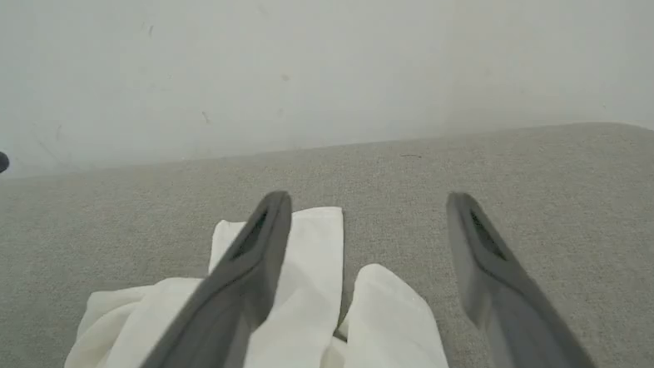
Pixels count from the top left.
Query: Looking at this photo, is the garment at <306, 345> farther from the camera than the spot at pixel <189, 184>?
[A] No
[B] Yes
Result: A
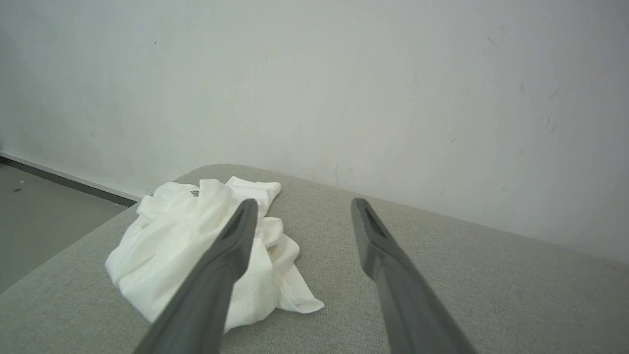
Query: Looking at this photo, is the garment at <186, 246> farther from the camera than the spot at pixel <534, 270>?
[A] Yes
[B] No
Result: B
